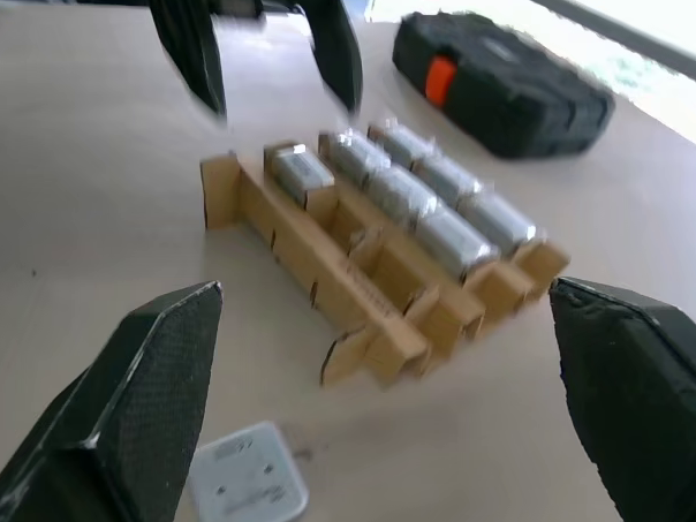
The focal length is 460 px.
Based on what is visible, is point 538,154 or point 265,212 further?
point 538,154

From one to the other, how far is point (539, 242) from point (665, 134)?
17.49 inches

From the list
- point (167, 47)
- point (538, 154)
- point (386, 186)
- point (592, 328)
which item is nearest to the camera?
point (592, 328)

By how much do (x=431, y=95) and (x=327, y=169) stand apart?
246 millimetres

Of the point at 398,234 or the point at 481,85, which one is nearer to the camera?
the point at 398,234

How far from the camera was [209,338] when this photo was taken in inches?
3.70

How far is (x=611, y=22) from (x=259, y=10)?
772mm

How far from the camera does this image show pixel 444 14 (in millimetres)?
537

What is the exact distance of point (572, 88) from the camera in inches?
17.12

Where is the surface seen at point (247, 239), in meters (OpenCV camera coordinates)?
(-0.067, -0.015, 0.303)

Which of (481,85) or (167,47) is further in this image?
(481,85)

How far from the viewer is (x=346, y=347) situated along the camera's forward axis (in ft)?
0.713

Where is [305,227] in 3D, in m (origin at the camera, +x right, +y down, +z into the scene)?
(-0.024, -0.019, 0.261)

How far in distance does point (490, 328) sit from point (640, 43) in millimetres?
742

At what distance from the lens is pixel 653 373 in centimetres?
6.5

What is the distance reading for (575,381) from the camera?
0.286 feet

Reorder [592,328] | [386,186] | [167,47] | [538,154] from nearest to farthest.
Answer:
[592,328]
[167,47]
[386,186]
[538,154]

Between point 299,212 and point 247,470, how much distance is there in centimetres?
14.5

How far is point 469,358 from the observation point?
268 millimetres

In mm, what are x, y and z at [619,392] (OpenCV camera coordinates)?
(43, 21, 73)

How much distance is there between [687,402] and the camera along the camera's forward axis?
0.060 m

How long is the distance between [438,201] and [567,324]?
19.5 centimetres

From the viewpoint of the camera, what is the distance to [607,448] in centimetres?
7.6
